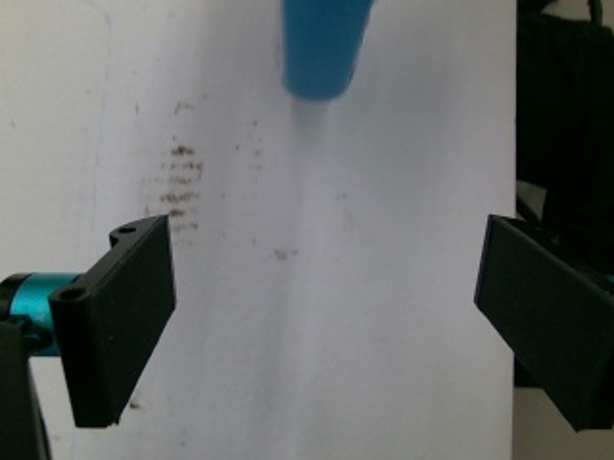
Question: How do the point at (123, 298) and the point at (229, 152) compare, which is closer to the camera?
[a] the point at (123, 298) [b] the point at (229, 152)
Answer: a

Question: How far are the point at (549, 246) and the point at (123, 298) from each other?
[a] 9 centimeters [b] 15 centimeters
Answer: a

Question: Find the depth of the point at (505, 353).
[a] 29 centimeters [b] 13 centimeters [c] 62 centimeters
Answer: a

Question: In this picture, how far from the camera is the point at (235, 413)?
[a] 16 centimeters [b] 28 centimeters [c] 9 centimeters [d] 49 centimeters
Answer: b

